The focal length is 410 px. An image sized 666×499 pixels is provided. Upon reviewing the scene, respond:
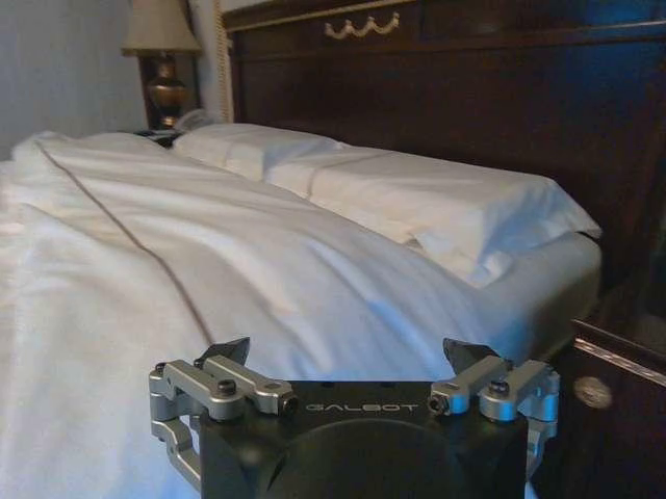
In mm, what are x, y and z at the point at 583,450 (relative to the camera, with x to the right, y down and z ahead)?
(363, 282, 576)

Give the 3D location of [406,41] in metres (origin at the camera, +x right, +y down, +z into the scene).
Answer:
(0.236, -0.646, 1.230)

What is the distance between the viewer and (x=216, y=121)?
7.875ft

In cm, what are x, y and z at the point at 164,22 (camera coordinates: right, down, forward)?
(-85.9, -121.3, 211.5)

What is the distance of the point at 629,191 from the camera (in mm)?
880

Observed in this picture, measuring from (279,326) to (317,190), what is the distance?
638 millimetres

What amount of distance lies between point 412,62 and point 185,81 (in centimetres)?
173.5

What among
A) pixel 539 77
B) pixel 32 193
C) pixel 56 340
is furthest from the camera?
pixel 539 77

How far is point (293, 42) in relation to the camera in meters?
1.64

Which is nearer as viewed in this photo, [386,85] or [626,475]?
[626,475]

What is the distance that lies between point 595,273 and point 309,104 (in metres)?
1.21

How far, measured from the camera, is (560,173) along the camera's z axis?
38.70 inches

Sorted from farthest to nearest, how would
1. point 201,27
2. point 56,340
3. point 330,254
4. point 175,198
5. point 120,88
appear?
point 120,88
point 201,27
point 175,198
point 330,254
point 56,340

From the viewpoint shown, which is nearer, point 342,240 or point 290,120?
point 342,240

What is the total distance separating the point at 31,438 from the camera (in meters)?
0.32

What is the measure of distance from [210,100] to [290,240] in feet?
7.25

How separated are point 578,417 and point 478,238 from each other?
12.13 inches

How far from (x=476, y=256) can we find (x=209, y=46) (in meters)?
2.16

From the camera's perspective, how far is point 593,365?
53.6 centimetres

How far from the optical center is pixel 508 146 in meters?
1.07

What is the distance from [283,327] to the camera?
422 millimetres

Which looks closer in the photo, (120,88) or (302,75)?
(302,75)

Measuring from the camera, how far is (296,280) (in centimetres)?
46.8
